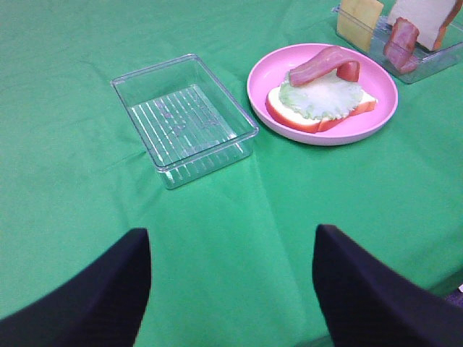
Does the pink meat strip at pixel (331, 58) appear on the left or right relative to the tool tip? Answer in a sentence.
From the hand's current position, the pink meat strip at pixel (331, 58) is to the right.
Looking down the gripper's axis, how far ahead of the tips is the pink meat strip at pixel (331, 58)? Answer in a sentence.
Counting only the direction the gripper points, the pink meat strip at pixel (331, 58) is ahead of the jaw tips by 42 cm.
